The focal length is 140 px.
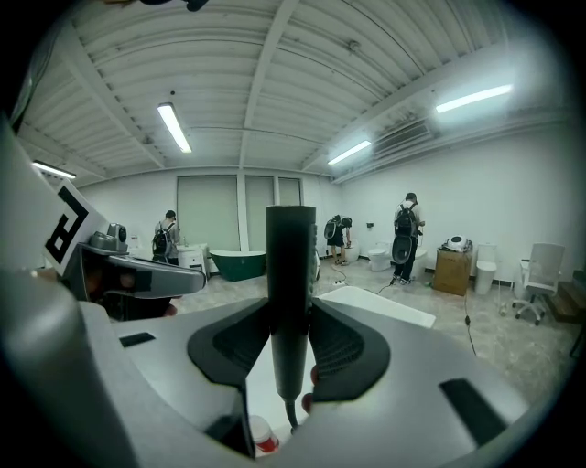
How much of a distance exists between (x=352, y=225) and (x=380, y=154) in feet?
7.390

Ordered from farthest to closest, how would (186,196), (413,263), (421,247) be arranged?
(186,196) > (421,247) > (413,263)

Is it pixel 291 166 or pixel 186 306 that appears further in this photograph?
pixel 291 166

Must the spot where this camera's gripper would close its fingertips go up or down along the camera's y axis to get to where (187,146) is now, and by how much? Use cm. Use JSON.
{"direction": "up", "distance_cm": 149.8}

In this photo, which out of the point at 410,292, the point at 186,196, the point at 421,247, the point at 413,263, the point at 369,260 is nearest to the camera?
the point at 410,292

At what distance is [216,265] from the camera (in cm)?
284.7

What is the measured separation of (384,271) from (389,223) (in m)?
1.198

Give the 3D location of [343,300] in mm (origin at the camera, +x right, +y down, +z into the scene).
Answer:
(443, 595, 1090)

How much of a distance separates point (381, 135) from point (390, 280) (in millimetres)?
2833

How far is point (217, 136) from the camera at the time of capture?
2167 millimetres

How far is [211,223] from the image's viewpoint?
3293 millimetres

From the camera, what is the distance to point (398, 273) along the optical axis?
7.213ft

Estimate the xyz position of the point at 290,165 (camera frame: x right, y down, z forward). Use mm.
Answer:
(-53, -1865, 3705)

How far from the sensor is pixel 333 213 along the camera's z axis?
14.626 ft

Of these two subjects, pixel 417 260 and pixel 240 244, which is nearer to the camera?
pixel 417 260

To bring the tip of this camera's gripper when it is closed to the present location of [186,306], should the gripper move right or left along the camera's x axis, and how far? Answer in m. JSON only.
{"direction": "left", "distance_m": 1.755}

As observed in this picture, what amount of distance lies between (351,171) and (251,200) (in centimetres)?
296.3

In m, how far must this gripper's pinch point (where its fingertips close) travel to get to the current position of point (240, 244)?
3.682

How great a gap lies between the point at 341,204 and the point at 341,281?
2.933 m

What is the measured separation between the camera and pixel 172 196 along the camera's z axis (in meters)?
2.826

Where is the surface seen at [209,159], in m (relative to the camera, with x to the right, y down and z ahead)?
(-2.070, -1.798, 2.917)

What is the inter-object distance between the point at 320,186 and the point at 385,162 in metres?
2.085

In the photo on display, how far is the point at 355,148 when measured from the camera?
232.7 centimetres

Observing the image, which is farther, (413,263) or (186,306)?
(413,263)

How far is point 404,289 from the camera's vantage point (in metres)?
1.896

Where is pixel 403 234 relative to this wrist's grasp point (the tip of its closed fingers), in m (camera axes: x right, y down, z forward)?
(1.805, -0.008, 1.799)

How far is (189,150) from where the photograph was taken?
191.9cm
